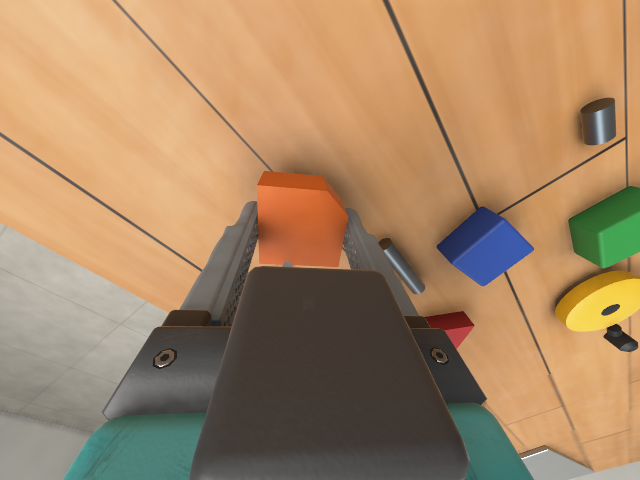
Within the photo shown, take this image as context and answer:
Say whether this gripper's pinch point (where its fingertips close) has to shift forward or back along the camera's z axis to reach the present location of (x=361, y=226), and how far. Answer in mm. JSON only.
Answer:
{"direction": "back", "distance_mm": 24}

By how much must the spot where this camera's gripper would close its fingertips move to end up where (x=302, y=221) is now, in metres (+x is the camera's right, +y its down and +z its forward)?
(0.002, 0.007, -0.026)

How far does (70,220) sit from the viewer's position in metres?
0.187

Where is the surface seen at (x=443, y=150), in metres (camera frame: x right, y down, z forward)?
(0.098, -0.071, 0.181)

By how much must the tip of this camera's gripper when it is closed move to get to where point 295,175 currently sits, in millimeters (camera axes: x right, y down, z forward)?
(-3, -25, -15)

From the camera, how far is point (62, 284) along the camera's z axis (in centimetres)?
111.5

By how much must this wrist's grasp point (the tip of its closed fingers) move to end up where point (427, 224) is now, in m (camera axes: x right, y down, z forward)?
(0.115, 0.003, 0.049)

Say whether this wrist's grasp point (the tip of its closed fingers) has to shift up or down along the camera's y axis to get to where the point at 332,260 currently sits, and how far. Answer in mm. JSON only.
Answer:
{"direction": "down", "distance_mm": 32}

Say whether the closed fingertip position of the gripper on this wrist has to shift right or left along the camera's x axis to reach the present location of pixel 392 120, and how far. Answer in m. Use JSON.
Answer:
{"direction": "right", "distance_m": 0.066}

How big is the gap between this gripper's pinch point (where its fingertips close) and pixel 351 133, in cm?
7.1

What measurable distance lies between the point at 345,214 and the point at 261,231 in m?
0.053

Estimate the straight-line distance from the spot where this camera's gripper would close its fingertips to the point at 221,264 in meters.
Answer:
0.081

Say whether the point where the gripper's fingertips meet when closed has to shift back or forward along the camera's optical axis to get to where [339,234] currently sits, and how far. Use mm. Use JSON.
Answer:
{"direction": "back", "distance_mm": 19}

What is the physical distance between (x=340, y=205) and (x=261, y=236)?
0.054 metres

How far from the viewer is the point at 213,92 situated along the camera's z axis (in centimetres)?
15.0

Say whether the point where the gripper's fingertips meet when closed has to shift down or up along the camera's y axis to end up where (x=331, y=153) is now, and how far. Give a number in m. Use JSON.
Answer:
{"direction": "up", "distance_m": 0.048}

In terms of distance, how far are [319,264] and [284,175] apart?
0.211ft

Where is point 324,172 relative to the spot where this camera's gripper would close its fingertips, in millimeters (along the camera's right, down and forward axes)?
(17, -36, 15)

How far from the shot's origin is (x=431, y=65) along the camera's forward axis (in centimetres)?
15.1

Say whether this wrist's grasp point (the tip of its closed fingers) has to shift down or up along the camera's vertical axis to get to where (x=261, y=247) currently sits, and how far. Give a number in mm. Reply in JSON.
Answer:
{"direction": "down", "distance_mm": 23}
